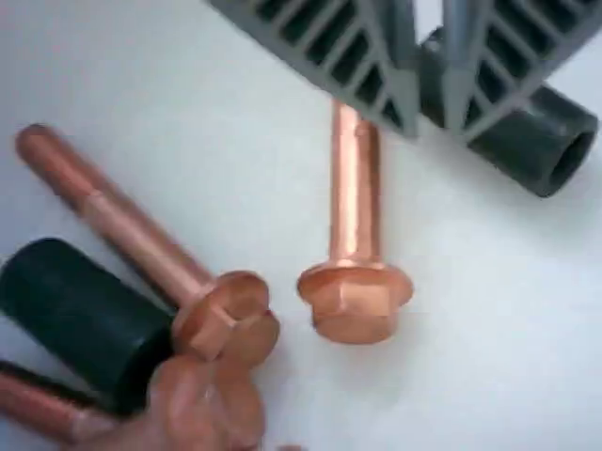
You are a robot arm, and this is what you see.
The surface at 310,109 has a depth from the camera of 16.6 cm.
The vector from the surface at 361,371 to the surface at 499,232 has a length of 9.4 cm.
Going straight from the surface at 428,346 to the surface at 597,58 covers 14.1 cm.
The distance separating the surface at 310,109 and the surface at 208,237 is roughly 6.9 cm.
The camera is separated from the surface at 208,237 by 18.4 cm.
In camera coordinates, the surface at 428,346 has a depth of 20.9 cm.
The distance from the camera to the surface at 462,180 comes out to 17.5 cm.
